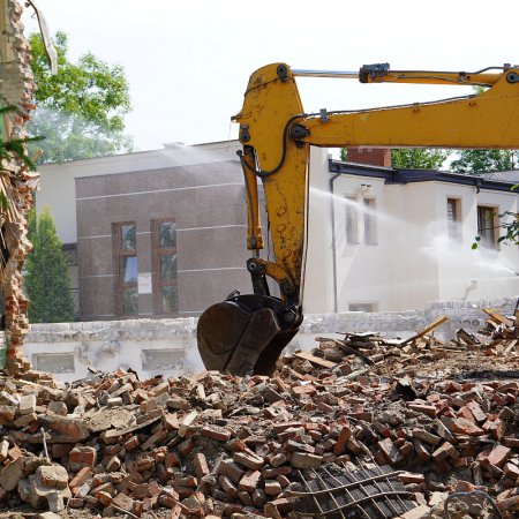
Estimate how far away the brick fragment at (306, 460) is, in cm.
790.4
